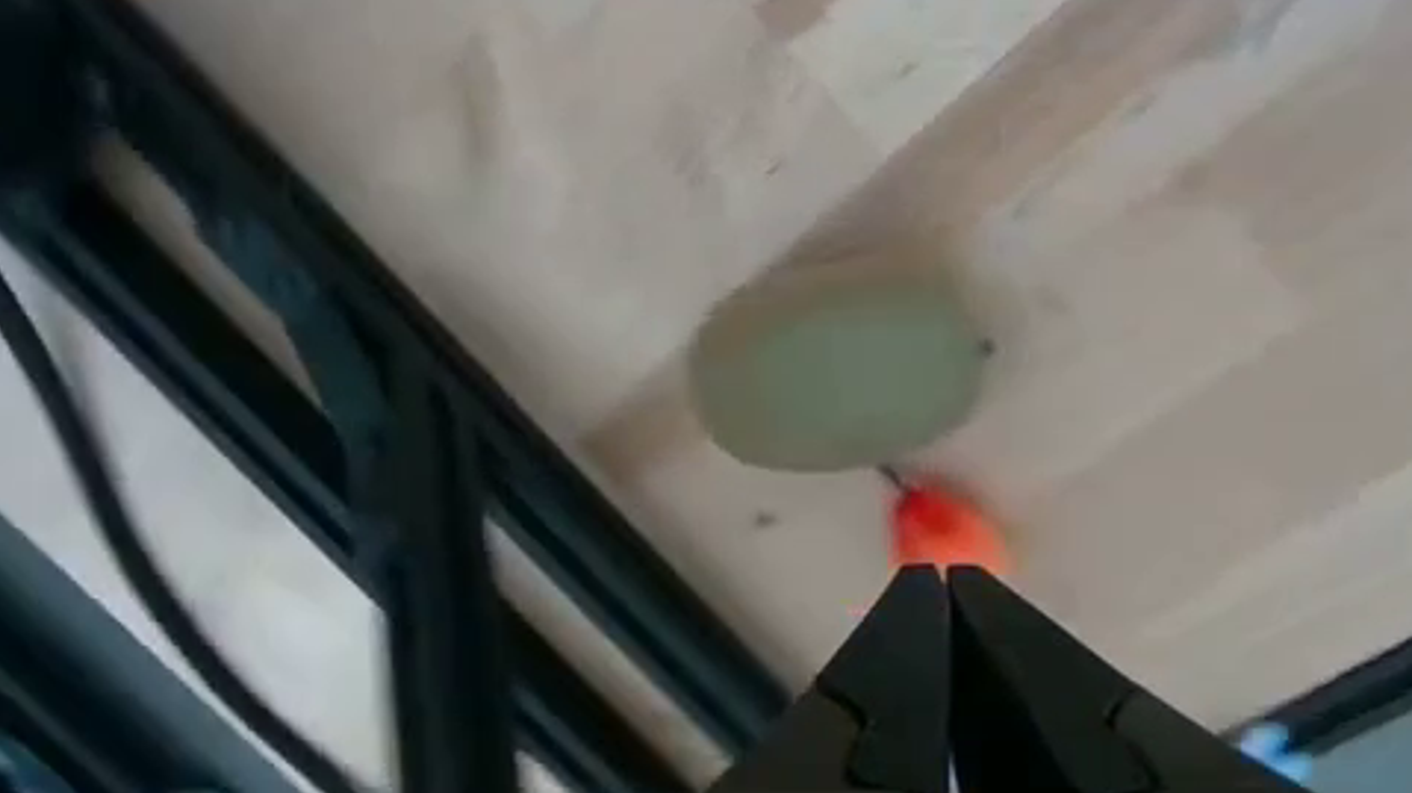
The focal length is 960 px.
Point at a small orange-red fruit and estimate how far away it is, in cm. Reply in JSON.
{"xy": [935, 523], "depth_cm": 26.0}
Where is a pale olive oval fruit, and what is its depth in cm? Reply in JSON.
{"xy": [841, 375], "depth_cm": 26.4}
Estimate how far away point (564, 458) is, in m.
0.280
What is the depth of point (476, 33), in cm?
25.2
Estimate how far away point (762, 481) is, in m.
0.282
